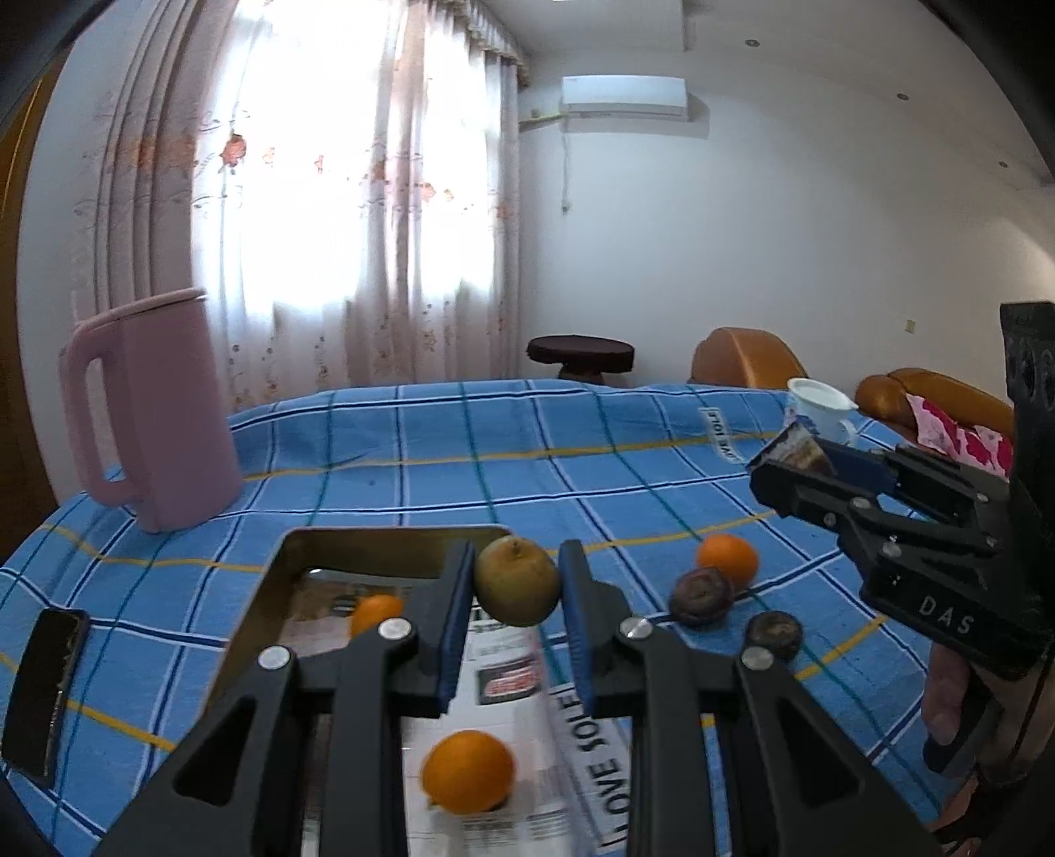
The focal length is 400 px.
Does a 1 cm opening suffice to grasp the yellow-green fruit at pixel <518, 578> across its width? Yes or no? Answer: no
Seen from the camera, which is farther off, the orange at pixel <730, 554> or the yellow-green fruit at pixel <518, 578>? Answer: orange
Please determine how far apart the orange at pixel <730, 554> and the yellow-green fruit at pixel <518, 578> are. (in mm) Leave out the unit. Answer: 196
